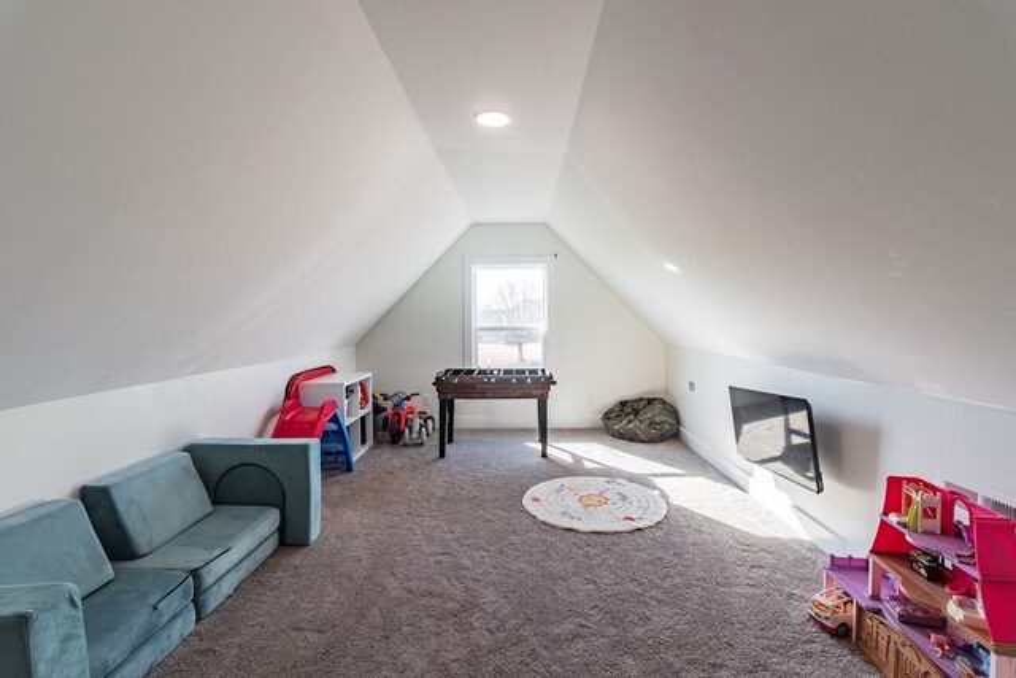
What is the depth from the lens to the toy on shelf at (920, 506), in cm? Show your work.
Edge pixels: (919, 480), (919, 532)
Physical size across the line of sight ≈ 19.5 cm
Size in the image = 532 - 480 = 52 px
Focal length ≈ 480 px
Depth = focal length · physical size / size in the image = 480 · 19.5 / 52 = 180.0 cm
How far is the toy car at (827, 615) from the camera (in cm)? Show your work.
Edge pixels: (836, 587), (836, 636)
Physical size across the line of sight ≈ 21.8 cm
Size in the image = 636 - 587 = 49 px
Depth = focal length · physical size / size in the image = 480 · 21.8 / 49 = 213.6 cm
